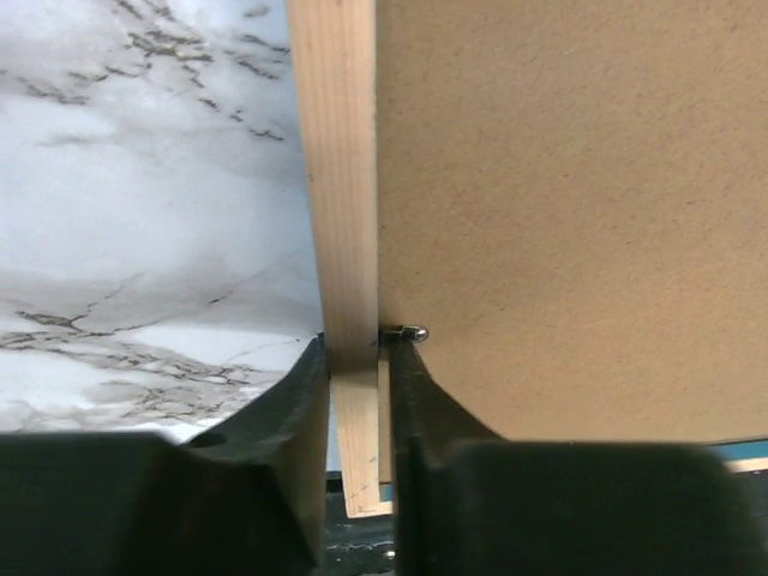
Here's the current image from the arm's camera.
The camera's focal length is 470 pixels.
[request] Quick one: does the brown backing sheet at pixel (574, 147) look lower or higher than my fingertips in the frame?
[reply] Higher
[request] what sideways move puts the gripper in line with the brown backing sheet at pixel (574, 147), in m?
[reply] Right by 0.052m
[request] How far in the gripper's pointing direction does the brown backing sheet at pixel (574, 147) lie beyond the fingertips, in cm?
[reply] 2.0cm
